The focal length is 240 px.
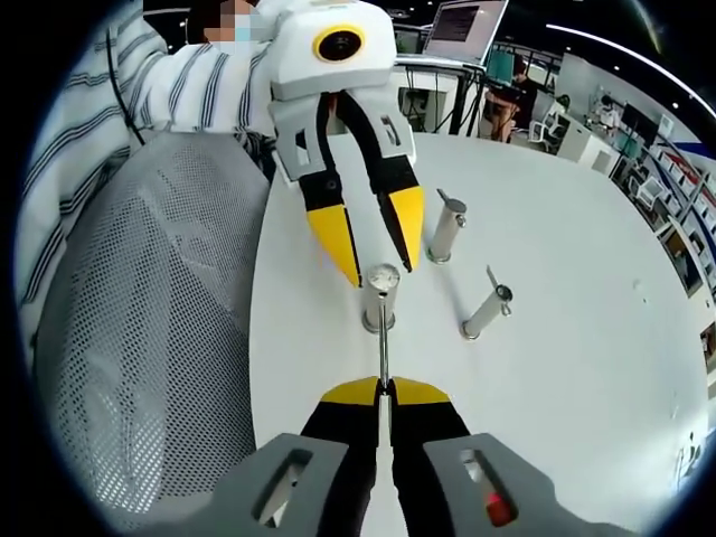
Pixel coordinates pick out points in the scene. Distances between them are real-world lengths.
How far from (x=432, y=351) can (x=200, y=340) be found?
195 mm

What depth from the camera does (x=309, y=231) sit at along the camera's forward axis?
24.7 cm

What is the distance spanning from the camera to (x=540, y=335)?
183mm

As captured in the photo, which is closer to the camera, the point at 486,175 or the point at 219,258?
the point at 219,258

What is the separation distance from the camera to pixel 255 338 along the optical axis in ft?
0.571

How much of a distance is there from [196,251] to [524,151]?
0.690m

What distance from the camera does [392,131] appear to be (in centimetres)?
13.0

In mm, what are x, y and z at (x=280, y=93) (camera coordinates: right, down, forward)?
(-55, -108, 102)

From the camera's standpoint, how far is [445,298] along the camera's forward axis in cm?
20.5

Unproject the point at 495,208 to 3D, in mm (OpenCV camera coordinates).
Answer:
(169, -91, 289)

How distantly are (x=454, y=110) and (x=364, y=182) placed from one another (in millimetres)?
592

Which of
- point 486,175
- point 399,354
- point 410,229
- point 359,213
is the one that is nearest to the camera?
point 410,229

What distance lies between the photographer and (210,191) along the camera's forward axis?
205 millimetres

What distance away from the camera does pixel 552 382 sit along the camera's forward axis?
154mm

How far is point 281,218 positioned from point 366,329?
166 millimetres

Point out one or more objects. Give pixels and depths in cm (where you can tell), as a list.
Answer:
- thin cotter pin [383,341]
- mesh chair [147,281]
- upright metal pin [380,295]: 13.5 cm

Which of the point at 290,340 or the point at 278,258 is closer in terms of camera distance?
the point at 290,340

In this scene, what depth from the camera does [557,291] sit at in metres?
0.213
